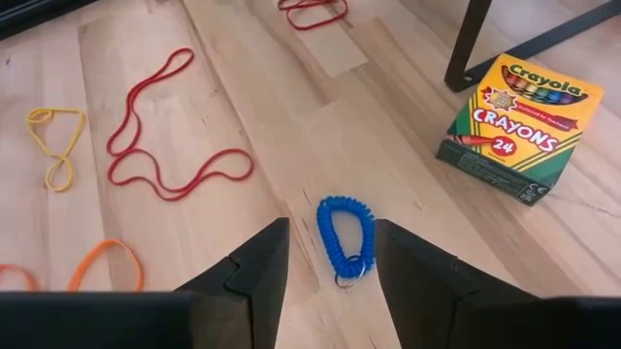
Operator: Check which of point (97, 215) and point (345, 293) is farther from the camera.
Robot: Point (97, 215)
Operator: does point (569, 59) exceed 60 cm in distance from the camera
Return a boolean.
Robot: False
Operator: What's the camera depth reading for point (296, 246), in cm?
Robot: 22.4 cm
Operator: Is it point (103, 269) or point (479, 66) that's closer to the camera?
Robot: Point (103, 269)
Operator: please estimate depth for point (327, 233)
Report lengths in cm.
Robot: 21.9 cm
Operator: Can you measure point (569, 59) to point (345, 293), in cm?
Robot: 27.2 cm
